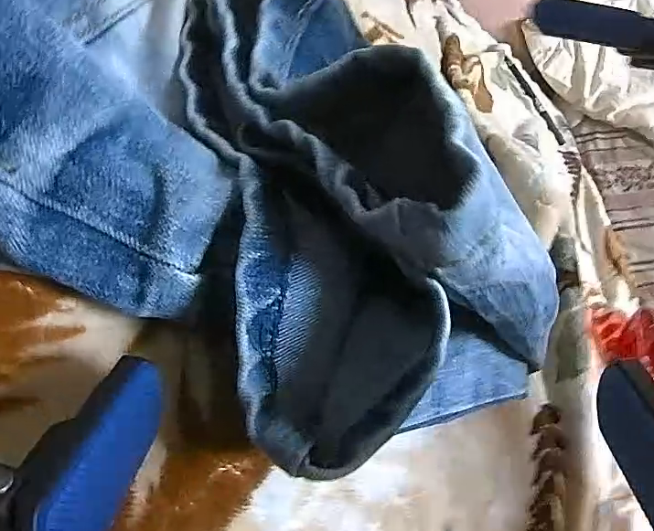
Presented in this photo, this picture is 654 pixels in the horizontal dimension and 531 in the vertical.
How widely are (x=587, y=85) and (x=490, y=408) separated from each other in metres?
0.731

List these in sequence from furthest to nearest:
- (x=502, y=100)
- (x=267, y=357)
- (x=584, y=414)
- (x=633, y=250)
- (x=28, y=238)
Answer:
1. (x=633, y=250)
2. (x=502, y=100)
3. (x=584, y=414)
4. (x=267, y=357)
5. (x=28, y=238)

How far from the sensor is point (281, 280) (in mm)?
134

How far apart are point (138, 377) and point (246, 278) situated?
0.036 meters

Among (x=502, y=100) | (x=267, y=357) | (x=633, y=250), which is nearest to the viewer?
(x=267, y=357)

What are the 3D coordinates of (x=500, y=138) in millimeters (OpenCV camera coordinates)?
(134, -97, 411)

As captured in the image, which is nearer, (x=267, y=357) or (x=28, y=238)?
(x=28, y=238)

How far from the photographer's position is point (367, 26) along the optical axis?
0.385 metres

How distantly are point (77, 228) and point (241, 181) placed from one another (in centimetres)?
4.4

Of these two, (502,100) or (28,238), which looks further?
(502,100)

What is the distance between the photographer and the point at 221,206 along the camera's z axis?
0.137 meters

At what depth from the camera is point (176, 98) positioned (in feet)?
0.508

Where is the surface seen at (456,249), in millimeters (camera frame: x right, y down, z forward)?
(29, -3, 123)

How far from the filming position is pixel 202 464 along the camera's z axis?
0.143 metres

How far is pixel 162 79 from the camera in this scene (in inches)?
6.03

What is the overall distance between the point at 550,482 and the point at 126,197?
0.280m

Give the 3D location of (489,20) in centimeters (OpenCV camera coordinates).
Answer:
(24.1, -36.5, 75.9)

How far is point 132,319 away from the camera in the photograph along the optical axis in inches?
5.55

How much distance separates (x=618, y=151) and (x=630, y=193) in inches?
3.73

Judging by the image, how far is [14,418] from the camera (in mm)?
109

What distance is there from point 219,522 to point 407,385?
0.067m

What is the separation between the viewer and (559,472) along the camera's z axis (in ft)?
0.993

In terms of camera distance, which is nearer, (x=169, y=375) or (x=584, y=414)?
(x=169, y=375)
